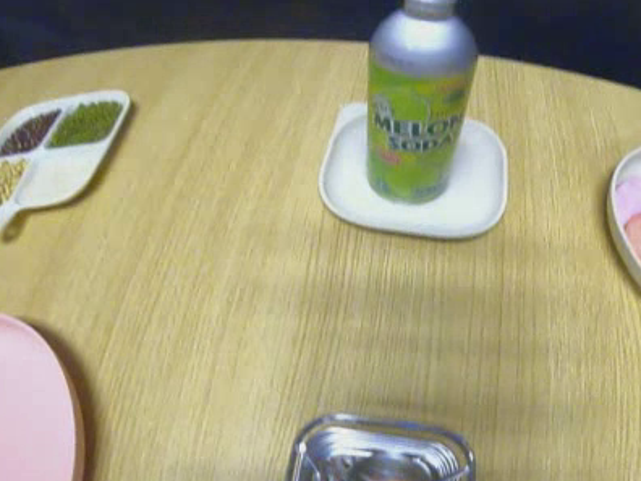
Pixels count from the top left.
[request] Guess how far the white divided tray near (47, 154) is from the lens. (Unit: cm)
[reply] 46.6 centimetres
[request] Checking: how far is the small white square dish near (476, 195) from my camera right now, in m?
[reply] 0.404 metres
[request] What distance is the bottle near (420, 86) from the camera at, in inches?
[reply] 11.5 inches
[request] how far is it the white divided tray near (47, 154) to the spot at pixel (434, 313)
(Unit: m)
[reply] 0.395 metres
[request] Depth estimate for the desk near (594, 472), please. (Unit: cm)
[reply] 26.6 centimetres
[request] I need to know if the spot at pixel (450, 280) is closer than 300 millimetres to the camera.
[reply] no
